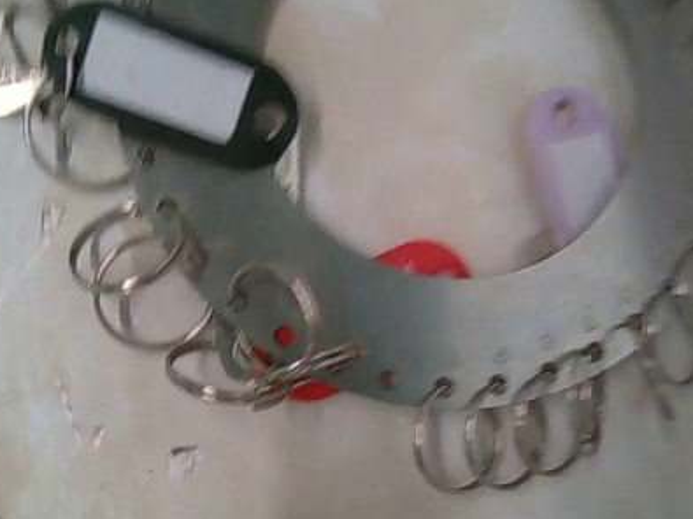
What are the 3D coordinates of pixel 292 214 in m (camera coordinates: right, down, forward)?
(-0.011, -0.009, 0.144)

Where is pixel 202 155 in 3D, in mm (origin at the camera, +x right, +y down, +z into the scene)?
(-28, -20, 140)

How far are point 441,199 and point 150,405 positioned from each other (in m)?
0.075

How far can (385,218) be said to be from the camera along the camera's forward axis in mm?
150

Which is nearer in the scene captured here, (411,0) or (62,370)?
(62,370)

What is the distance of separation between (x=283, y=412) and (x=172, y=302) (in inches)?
1.24

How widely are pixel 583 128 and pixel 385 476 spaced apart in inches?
3.52

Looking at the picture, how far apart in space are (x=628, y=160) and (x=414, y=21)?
0.190ft

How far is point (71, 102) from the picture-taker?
0.137m

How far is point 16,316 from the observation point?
0.138m

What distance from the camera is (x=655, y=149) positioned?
0.510 feet

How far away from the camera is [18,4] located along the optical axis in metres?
0.148

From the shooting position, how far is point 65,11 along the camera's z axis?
13.7 centimetres

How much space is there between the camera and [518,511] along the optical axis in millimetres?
143

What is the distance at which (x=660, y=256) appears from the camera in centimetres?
15.3

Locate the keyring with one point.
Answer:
(518,334)
